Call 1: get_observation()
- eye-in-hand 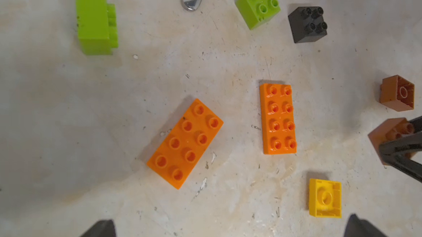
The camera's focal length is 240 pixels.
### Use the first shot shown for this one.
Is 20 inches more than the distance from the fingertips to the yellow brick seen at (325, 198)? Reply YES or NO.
YES.

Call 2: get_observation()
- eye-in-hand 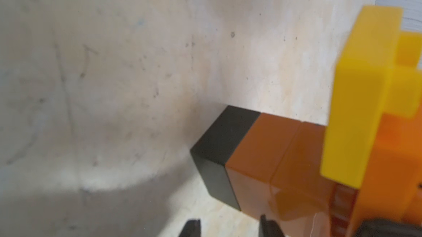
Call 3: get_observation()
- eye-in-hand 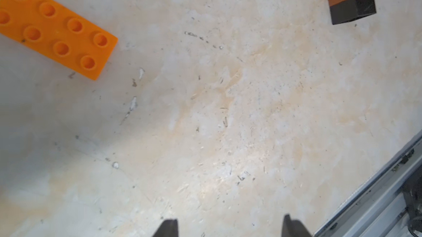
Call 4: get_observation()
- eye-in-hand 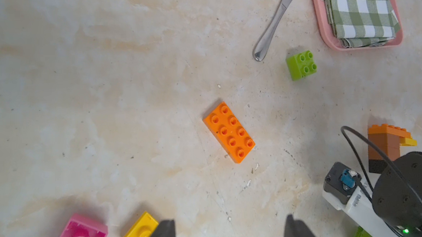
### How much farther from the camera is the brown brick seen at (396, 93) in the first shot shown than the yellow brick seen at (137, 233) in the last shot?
2.3 inches.

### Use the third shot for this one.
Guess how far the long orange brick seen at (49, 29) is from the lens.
5.8 inches.

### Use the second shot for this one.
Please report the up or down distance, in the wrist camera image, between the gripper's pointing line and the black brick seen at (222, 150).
0.9 inches up.

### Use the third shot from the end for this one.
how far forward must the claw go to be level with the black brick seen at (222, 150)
0.6 inches.

